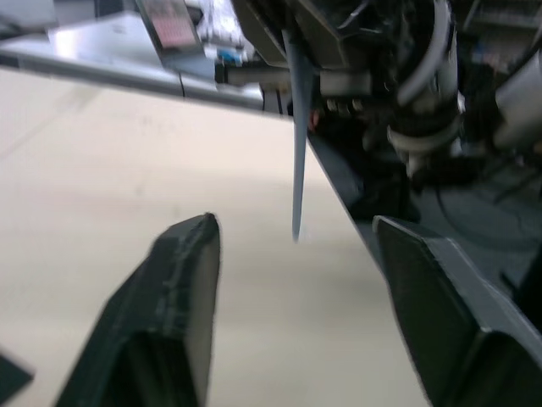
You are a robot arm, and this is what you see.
- Report the depth value at the spot at pixel column 409, row 133. Use centimeters. Roughly is fine. Say it as you would aloud.
- Twenty-six centimetres
- Compute the norm of the vector from the spot at pixel column 76, row 97 to the spot at pixel column 423, row 148. Use centimeters. Roughly is fine. Say it as you would aloud.
- Fifty-four centimetres
- Next, the distance between the spot at pixel column 95, row 77 and the spot at pixel column 143, row 133. Use centimeters. Roughly is fine. Say it as you would aloud.
- Forty-eight centimetres
- Of the spot at pixel column 143, row 133 and the spot at pixel column 428, row 371, which one is farther from the camera?
- The spot at pixel column 143, row 133
- camera to the spot at pixel column 76, row 97 distance pls
Use centimeters. Roughly is fine. Say it as you would aloud.
- Fifty-four centimetres
- From this vantage point, how far off is the spot at pixel column 423, row 148? Use centimeters. Roughly is fine. Say it as you would aloud.
- Twenty-seven centimetres
